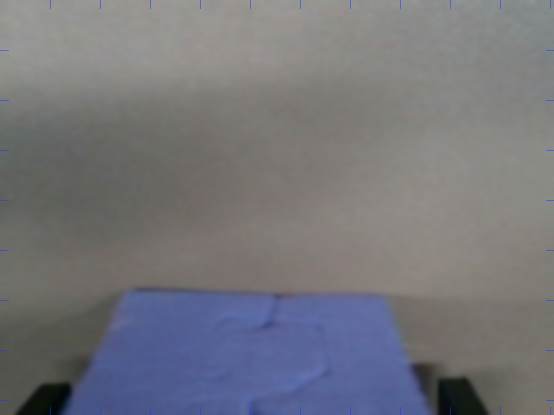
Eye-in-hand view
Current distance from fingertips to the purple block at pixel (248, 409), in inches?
2.2
